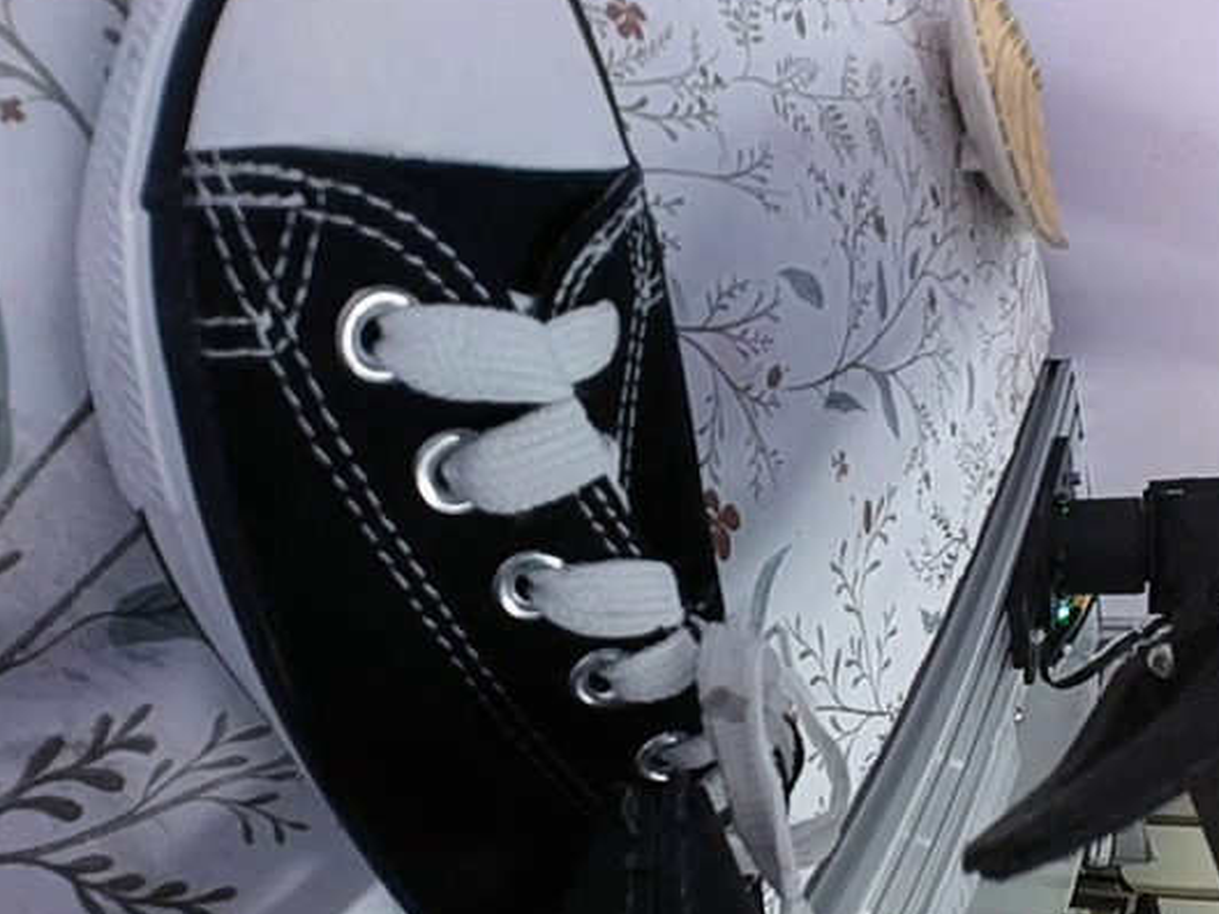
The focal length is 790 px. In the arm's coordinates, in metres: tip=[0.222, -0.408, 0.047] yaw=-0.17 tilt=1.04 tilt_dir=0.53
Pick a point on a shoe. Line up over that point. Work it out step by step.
Shoe: at (382, 345)
Spot straight below the gripper: (659, 815)
Gap right in the picture ≈ -0.039 m
Gap up in the picture ≈ 0.055 m
Picture right, in the arm's axes = (cos(yaw), sin(yaw)) = (cos(-0.17), sin(-0.17)) = (0.986, -0.169)
Picture up, in the arm's axes = (-sin(yaw), cos(yaw)) = (0.169, 0.986)
Move = gap right × picture right + gap up × picture up = -0.039 × (0.986, -0.169) + 0.055 × (0.169, 0.986) = (-0.029, 0.061) m
New position = tip + move = (0.222, -0.408) + (-0.029, 0.061) = (0.193, -0.347) m
Length of the move = √((-0.029)² + 0.061²) = 0.068 m
Lined up before the move (within 0.02 m)? 0.068 ≥ 0.02, so no
